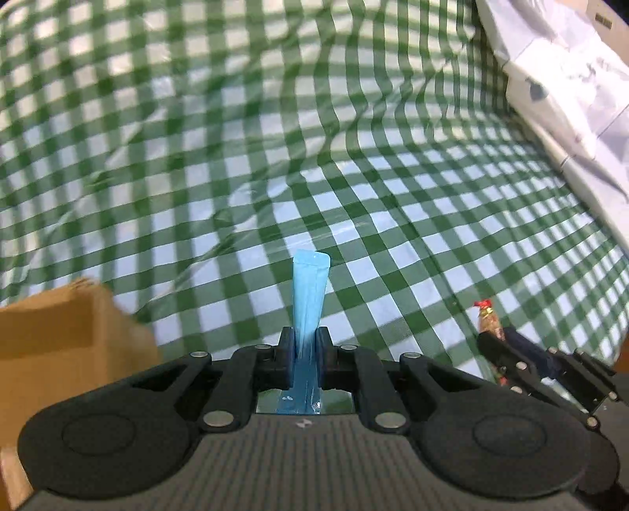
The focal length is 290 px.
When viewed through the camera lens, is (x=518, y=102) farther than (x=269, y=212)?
Yes

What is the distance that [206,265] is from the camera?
34.6 cm

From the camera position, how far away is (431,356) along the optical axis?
11.26 inches

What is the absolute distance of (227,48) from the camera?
1.102 ft

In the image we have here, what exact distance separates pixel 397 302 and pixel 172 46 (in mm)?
473

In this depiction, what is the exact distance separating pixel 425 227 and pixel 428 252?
4.5 centimetres

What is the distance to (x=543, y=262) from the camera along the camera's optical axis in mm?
358

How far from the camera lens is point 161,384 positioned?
0.245 ft

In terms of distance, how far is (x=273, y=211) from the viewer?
39.4 centimetres

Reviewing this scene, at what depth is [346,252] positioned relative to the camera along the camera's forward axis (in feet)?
1.192

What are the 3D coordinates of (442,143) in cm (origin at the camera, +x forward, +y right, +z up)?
(51.2, 27.5, 24.3)

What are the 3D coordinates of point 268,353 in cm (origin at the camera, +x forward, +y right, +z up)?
(10.5, -1.4, -3.4)

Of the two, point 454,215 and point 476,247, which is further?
point 454,215

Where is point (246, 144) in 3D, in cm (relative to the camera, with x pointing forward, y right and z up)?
(40.6, -8.9, 17.6)

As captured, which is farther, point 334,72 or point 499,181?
point 499,181

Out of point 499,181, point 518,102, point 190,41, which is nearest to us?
point 190,41

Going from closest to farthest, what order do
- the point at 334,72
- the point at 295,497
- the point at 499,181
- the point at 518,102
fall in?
the point at 295,497 → the point at 334,72 → the point at 499,181 → the point at 518,102

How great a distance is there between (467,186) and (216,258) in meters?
0.424

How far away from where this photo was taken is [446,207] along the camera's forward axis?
0.412 metres

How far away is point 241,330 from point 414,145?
0.449 metres

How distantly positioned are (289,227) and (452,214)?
0.247 meters

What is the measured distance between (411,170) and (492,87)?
1.459ft

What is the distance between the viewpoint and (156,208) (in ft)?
1.251
